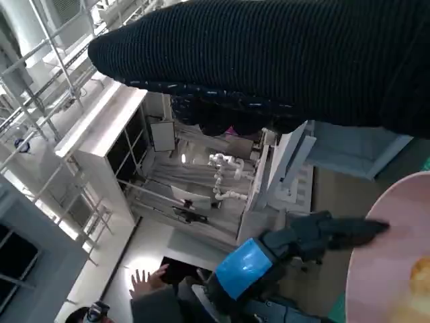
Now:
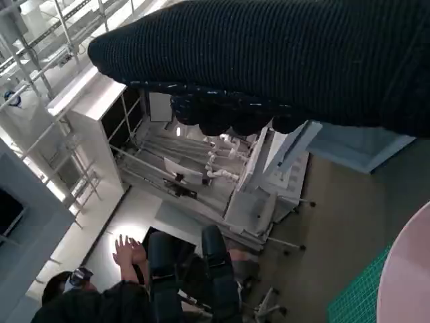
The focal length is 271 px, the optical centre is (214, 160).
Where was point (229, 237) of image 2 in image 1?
hidden
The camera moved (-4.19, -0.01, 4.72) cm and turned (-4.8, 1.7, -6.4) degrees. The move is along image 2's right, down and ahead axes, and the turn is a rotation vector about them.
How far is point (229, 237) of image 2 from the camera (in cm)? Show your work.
Same point in image 1: hidden, so can't triangulate
Depth ~ 422.5 cm
